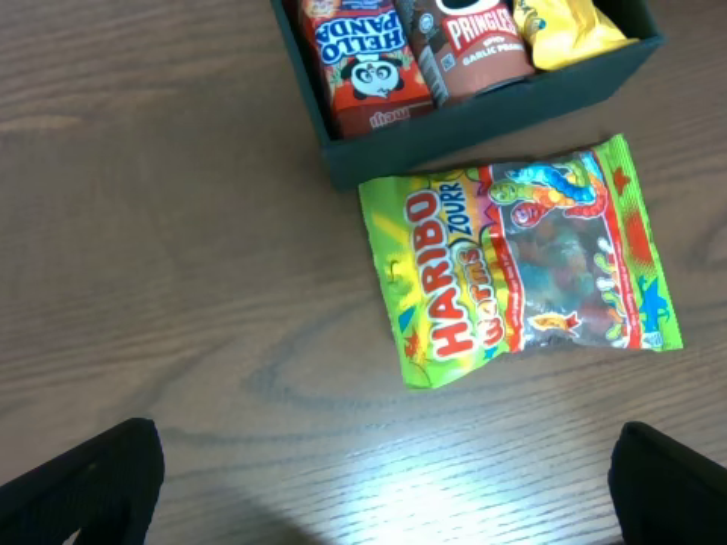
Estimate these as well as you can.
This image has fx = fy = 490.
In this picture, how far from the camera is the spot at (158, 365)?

13.1 in.

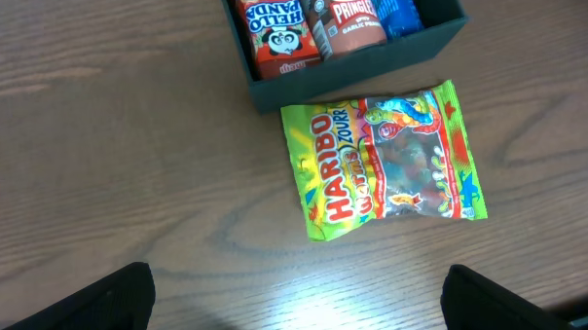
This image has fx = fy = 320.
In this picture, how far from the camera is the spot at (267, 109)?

13.2 in.

